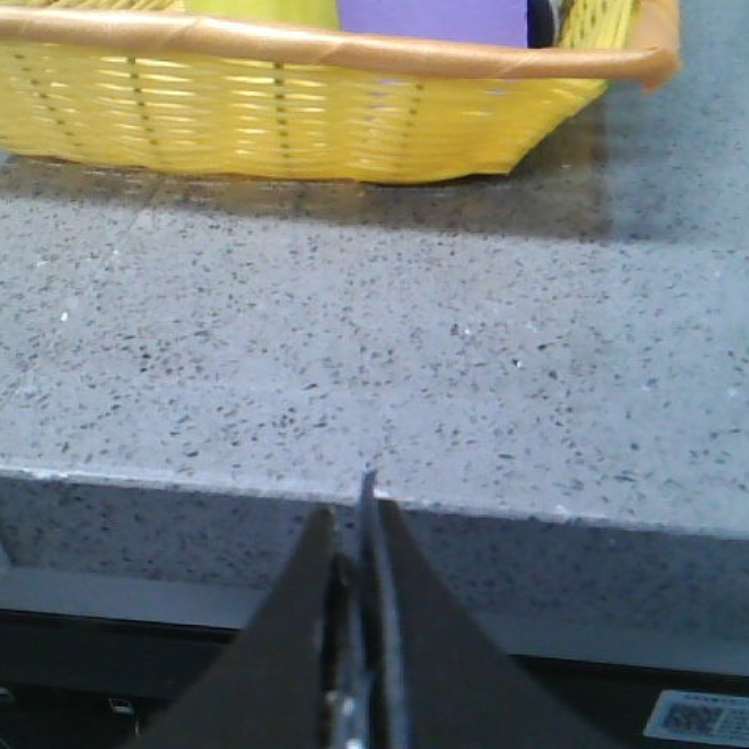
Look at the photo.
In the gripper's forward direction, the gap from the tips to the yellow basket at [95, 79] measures 16.0 centimeters.
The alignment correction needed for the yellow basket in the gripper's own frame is 8.1 centimeters to the left and 6.5 centimeters up.
